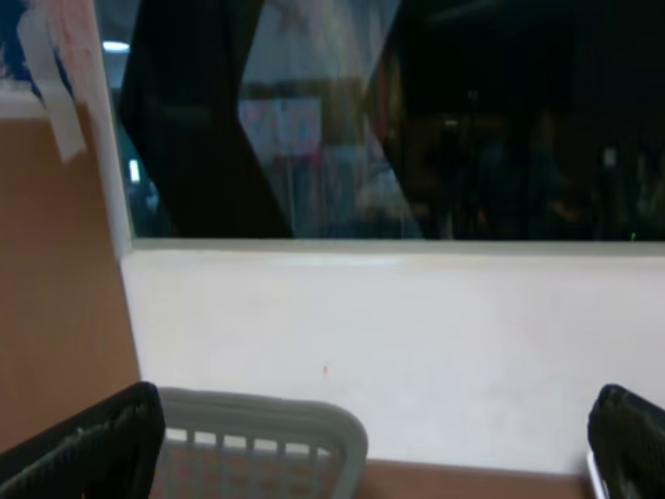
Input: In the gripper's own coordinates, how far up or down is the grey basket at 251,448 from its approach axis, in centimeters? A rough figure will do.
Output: Down by 32 cm
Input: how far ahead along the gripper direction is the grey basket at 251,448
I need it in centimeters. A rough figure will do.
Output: Approximately 26 cm
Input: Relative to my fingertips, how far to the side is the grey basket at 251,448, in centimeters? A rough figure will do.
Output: Left by 13 cm
